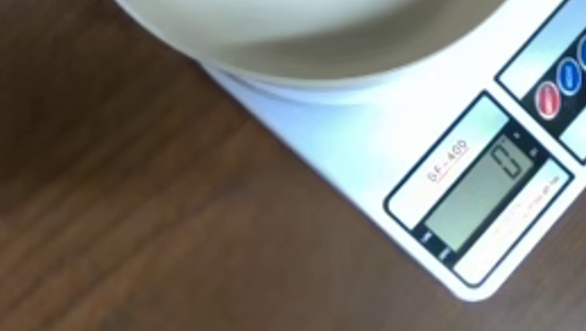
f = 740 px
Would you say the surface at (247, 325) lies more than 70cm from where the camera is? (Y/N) N.
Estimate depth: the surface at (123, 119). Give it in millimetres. 348mm.
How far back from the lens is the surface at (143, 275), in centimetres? 33.6cm.
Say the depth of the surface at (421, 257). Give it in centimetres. 30.6cm.
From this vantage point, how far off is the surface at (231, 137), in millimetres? 341mm.
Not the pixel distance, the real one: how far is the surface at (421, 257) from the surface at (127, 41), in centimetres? 16.3cm.
